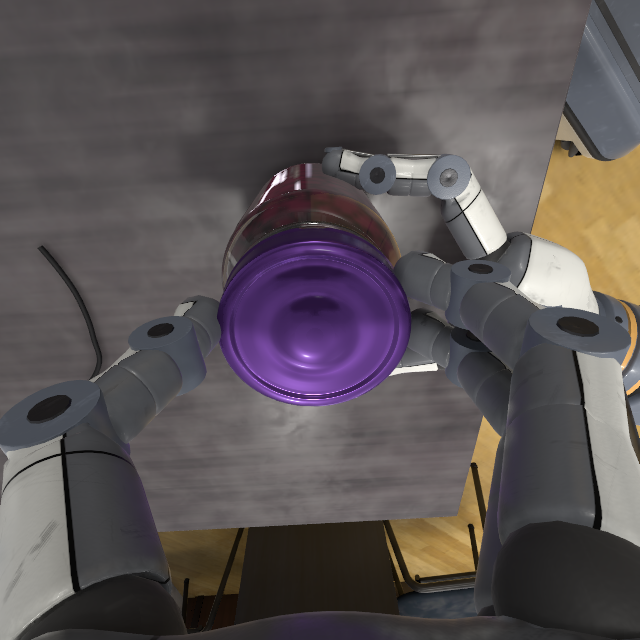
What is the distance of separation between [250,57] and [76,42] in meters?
0.10

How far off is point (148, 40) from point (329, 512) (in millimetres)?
465

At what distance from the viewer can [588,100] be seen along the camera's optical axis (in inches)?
26.24

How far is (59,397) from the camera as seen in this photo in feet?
0.26

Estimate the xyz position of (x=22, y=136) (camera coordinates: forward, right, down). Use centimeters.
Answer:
(21.2, -18.2, -11.2)

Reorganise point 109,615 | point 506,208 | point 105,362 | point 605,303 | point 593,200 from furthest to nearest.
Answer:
point 593,200 → point 105,362 → point 506,208 → point 605,303 → point 109,615

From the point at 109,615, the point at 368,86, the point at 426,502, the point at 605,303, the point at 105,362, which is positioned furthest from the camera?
the point at 426,502

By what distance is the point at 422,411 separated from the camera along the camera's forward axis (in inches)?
13.35

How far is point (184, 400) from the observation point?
0.33 m

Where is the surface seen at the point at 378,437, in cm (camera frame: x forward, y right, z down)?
(35.7, 6.0, 12.1)

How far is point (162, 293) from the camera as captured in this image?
0.880 ft

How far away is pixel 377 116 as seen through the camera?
0.21m

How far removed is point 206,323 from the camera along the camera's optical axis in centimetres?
11.4

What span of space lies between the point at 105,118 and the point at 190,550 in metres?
2.22

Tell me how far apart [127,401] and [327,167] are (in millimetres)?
143

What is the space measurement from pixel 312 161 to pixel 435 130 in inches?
3.10

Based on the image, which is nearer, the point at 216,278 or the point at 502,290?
the point at 502,290

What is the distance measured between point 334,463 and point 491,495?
12.85 inches

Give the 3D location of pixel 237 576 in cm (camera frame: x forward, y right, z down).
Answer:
(202.6, -48.3, 150.0)

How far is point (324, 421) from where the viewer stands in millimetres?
343

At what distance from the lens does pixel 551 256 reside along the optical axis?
170 millimetres

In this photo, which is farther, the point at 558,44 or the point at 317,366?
the point at 558,44

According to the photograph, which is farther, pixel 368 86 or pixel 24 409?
pixel 368 86
